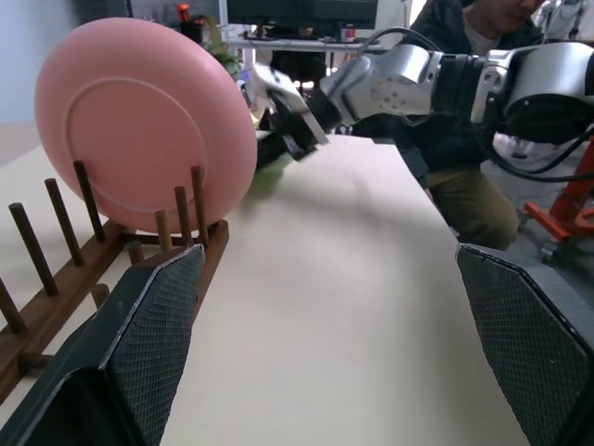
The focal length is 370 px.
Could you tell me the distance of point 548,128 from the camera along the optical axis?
12.53 inches

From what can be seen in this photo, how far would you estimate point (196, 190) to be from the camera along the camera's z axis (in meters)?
0.309

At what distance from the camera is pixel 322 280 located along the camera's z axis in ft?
1.082

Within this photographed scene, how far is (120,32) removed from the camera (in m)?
0.256

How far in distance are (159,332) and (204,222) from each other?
262 millimetres

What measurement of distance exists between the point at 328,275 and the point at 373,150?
14.37 inches

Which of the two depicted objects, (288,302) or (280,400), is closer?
(280,400)

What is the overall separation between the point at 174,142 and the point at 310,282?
16.5 centimetres

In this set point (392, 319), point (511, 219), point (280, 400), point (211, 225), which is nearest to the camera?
point (280, 400)

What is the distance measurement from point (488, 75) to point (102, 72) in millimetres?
328

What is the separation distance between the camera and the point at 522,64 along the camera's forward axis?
323 millimetres

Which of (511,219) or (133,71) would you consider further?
(511,219)

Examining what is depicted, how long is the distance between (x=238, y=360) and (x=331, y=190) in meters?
0.286

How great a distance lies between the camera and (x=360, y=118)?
1.406ft

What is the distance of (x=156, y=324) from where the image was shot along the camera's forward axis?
7.2 centimetres

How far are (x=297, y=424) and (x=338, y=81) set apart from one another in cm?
34.8

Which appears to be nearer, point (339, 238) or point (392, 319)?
point (392, 319)

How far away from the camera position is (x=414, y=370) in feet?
0.823

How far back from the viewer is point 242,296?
1.010 feet

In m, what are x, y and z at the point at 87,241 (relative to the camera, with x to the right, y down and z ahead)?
(-0.209, 0.016, 0.366)

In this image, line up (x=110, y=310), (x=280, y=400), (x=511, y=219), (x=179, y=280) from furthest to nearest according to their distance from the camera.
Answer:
(x=511, y=219)
(x=280, y=400)
(x=179, y=280)
(x=110, y=310)

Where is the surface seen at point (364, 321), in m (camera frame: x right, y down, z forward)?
(0.053, 0.076, 0.288)

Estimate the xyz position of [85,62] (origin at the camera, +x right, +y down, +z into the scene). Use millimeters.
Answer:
(-153, -118, 264)
